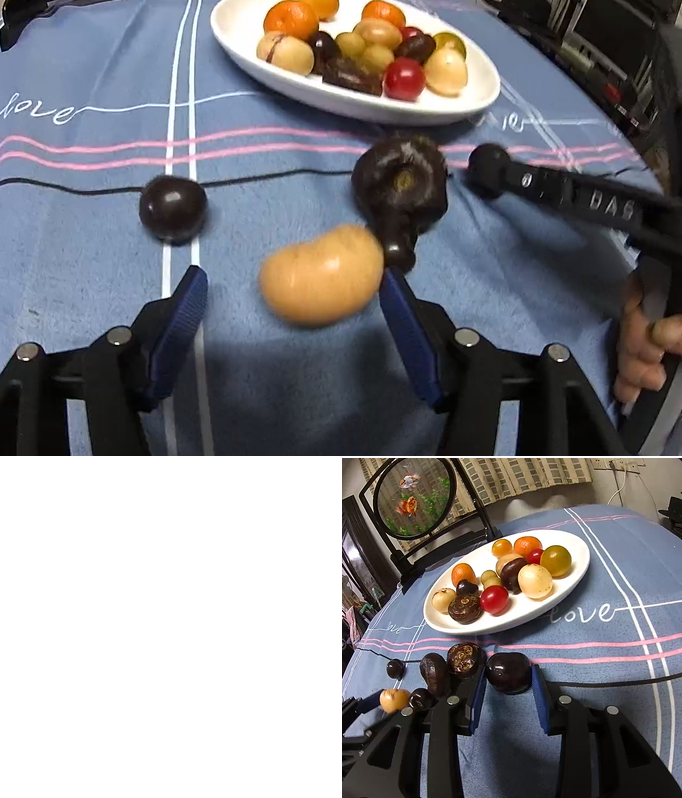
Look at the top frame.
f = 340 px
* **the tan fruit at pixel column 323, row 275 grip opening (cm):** 3.1
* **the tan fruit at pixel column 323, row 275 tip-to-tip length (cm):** 4.7
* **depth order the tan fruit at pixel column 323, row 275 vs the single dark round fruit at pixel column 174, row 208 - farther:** single dark round fruit
